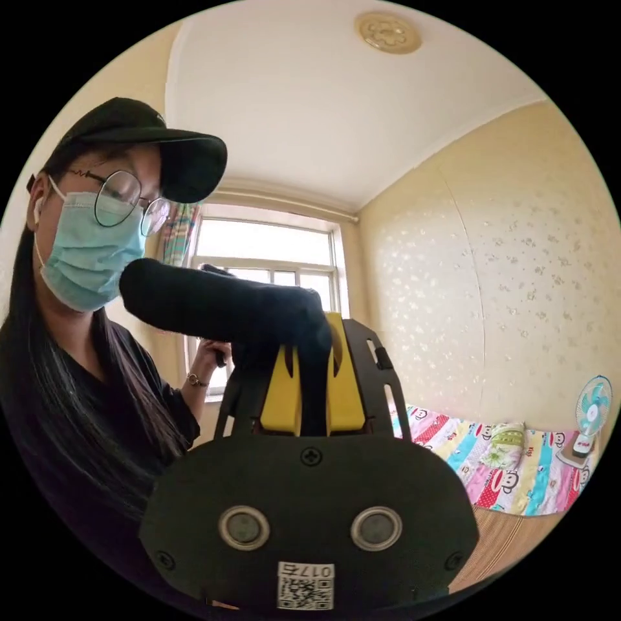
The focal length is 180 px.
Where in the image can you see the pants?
(214, 301)

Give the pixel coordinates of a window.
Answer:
(265,259)

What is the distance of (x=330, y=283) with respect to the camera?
234.5 cm

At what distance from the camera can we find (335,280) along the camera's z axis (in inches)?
91.79

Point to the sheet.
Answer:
(512, 466)

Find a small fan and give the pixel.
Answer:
(590, 414)
